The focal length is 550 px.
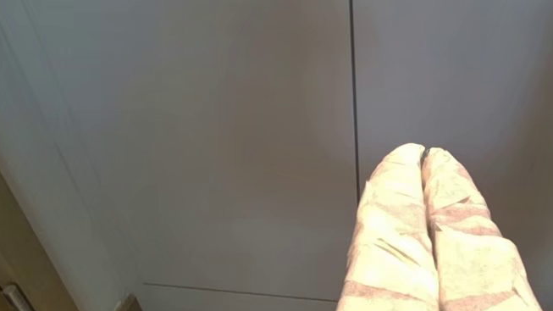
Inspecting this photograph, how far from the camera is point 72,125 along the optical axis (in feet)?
3.169

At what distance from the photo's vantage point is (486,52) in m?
0.712

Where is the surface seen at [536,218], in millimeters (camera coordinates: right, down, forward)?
(421, 99, 849)

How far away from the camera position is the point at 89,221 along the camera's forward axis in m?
1.099

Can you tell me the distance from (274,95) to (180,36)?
0.491 ft

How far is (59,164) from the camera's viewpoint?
1007 mm

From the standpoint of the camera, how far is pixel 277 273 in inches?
42.94

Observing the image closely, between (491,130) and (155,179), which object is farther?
(155,179)

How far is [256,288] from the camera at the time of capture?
1133mm

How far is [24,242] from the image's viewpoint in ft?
2.966

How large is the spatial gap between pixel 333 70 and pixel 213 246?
1.494 ft

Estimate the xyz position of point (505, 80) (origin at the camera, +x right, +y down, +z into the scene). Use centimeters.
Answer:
(31.1, -10.5, 72.7)

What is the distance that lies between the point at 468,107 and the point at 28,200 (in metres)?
0.678

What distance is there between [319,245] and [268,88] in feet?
1.066

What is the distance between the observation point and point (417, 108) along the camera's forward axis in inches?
31.14

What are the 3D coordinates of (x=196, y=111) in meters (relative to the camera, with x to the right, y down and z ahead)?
(-0.117, -0.067, 0.892)

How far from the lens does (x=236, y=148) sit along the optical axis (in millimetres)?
920

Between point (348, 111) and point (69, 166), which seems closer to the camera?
point (348, 111)

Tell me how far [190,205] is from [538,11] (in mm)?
653

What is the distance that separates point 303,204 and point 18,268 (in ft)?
1.439
